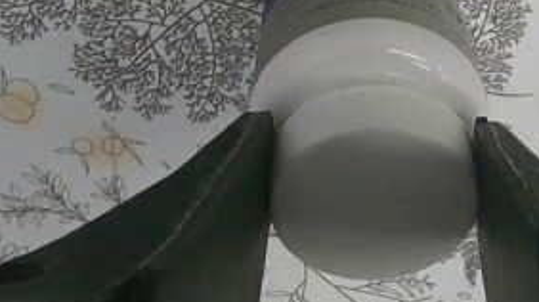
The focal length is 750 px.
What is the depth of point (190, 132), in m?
0.228
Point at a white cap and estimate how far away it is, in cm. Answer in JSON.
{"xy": [371, 172], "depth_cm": 13.1}
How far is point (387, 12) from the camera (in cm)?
14.8
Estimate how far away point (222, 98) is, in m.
0.224
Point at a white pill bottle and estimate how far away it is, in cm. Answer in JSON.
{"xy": [367, 79], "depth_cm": 13.8}
